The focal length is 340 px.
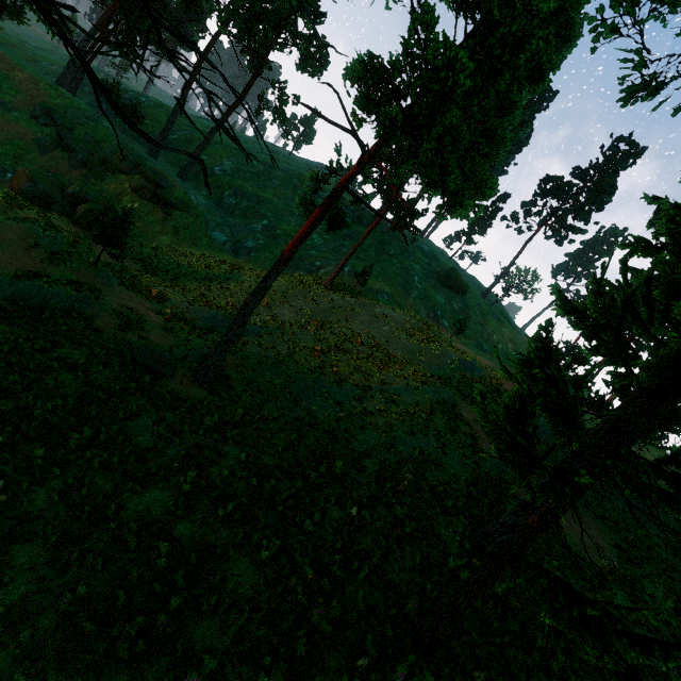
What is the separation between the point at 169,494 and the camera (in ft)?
29.0

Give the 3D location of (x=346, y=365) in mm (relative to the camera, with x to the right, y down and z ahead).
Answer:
(353, 1508, 20531)

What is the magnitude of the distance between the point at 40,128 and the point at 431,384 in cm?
4273

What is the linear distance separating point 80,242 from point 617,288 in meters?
26.6

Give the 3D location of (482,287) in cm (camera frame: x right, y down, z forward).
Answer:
(2999, -1112, 7188)

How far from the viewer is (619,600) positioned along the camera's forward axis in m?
11.5

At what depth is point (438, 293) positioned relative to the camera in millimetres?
52344

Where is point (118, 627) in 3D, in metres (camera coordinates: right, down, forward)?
(-3.78, 4.88, 5.80)

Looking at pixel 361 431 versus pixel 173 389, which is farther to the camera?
pixel 361 431

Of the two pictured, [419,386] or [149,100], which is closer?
[419,386]

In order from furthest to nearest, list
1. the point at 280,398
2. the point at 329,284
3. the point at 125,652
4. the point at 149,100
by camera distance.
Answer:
the point at 149,100 > the point at 329,284 > the point at 280,398 > the point at 125,652

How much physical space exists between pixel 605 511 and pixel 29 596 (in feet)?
82.0

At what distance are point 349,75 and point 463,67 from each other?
3151 millimetres

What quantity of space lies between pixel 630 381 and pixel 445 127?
17.5 m

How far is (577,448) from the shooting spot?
22.7 ft

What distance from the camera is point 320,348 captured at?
21.6 m

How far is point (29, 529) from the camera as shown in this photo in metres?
7.11

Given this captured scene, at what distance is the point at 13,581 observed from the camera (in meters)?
6.23

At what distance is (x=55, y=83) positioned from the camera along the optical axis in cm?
3662

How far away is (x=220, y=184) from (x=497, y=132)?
4525cm

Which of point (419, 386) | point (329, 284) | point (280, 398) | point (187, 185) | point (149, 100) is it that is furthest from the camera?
point (149, 100)

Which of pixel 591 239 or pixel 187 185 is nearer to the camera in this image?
pixel 187 185

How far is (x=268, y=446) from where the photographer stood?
40.5 feet
